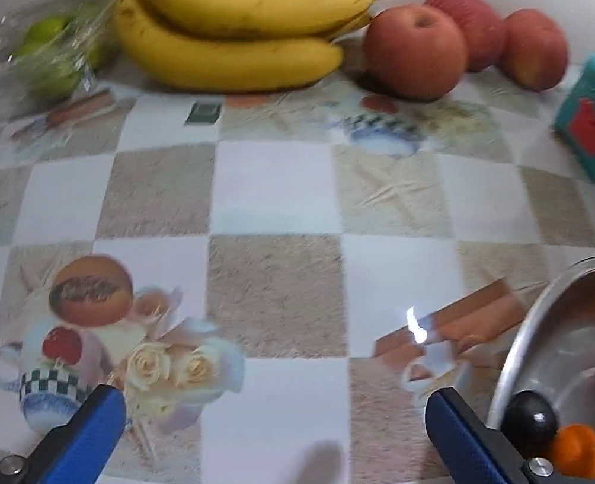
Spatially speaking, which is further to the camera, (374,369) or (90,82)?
(90,82)

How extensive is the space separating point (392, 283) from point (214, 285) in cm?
8.8

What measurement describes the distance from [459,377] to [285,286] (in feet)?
0.321

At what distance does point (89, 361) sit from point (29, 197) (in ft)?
0.400

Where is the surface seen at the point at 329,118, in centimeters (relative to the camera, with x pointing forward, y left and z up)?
(22.3, -2.1, 7.9)

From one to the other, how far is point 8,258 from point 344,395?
210 mm

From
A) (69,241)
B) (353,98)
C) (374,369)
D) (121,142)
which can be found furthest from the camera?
(353,98)

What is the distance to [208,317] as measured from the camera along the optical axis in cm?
16.5

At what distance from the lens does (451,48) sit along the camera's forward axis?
0.202 metres

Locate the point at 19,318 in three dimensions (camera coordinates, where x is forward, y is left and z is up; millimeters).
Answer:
(157, 156, -39)

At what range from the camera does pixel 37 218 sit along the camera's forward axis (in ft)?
0.603

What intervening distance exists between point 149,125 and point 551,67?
0.335 metres

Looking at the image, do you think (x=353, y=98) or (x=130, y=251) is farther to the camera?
(x=353, y=98)

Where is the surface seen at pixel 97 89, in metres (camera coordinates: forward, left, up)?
(0.243, 0.157, 0.128)

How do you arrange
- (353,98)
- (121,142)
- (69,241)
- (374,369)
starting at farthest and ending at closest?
(353,98)
(121,142)
(69,241)
(374,369)

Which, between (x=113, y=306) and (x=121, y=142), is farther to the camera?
(x=121, y=142)

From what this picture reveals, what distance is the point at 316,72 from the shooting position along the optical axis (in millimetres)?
224

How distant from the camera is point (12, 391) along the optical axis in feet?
0.456

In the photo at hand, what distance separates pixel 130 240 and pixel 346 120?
0.149m

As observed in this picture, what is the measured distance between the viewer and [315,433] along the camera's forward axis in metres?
0.144

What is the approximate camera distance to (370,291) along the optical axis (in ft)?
0.570

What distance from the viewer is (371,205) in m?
0.195

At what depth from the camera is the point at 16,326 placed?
0.155m
